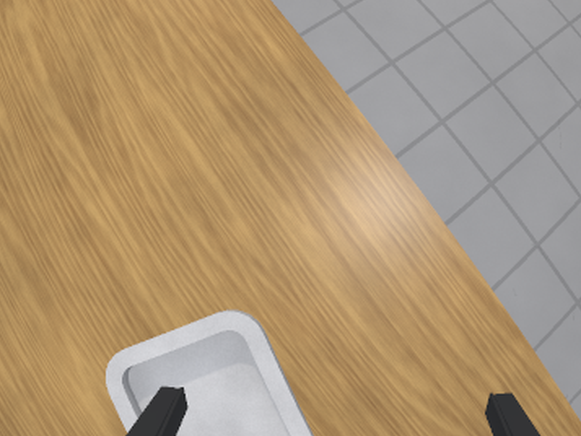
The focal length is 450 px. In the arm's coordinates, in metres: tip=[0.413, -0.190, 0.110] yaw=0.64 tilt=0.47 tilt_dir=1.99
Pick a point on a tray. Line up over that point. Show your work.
Tray: at (227, 407)
Going straight down, the gripper lands at: (324, 378)
Gap right in the image ≈ -0.041 m
Gap up in the image ≈ -0.013 m
Image right, in the arm's axes = (cos(yaw), sin(yaw)) = (cos(0.64), sin(0.64)) = (0.802, 0.597)
Image up, in the arm's axes = (-sin(yaw), cos(yaw)) = (-0.597, 0.802)
Move = gap right × image right + gap up × image up = -0.041 × (0.802, 0.597) + (-0.013) × (-0.597, 0.802) = (-0.025, -0.035) m
Goal = tip + move = (0.413, -0.190) + (-0.025, -0.035) = (0.388, -0.225) m
Length of the move = √((-0.025)² + (-0.035)²) = 0.043 m
Lined up before the move (within 0.02 m)? 0.043 ≥ 0.02, so no
